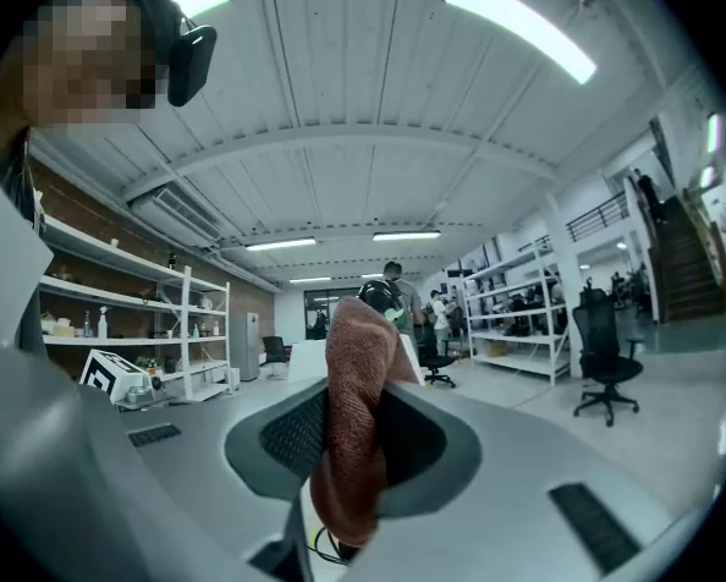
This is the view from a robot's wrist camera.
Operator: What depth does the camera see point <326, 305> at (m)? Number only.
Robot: 5.33
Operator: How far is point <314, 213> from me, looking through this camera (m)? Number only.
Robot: 2.79
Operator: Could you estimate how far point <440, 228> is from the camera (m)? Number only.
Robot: 3.44
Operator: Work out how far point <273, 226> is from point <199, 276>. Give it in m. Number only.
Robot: 1.88
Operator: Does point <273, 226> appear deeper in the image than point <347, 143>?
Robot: yes
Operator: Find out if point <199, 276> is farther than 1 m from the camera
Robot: yes
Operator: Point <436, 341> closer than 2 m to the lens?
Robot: no
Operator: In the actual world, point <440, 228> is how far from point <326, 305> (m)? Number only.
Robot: 3.63
